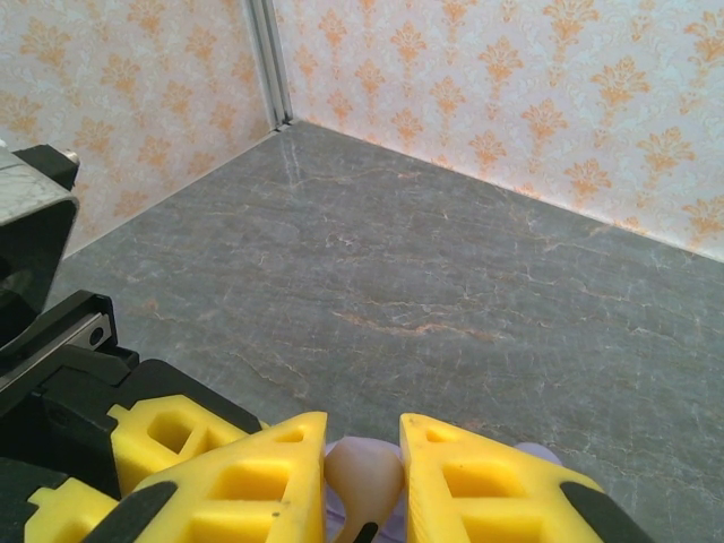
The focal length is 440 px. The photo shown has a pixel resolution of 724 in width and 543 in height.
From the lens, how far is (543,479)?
0.064 m

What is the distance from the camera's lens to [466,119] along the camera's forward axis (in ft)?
2.093

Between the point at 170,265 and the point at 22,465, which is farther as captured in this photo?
the point at 170,265

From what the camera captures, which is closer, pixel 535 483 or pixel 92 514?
pixel 535 483

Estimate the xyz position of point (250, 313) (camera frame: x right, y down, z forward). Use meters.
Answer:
(-0.130, 0.052, 0.496)

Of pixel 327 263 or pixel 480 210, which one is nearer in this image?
pixel 327 263

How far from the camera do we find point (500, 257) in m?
0.533

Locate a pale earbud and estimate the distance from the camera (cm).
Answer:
[362,481], 8.3 cm

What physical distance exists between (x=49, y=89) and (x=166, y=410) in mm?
635

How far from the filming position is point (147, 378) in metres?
0.121

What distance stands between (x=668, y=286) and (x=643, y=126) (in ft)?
0.605

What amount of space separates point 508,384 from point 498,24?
426 mm

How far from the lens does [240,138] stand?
0.839 metres

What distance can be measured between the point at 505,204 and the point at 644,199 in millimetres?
167

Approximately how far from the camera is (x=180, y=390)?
0.402 ft

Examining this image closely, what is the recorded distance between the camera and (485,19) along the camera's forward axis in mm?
542

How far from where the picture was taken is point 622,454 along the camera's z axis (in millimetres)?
361

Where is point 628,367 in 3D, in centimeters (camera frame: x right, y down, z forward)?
(24.9, 9.5, 41.8)
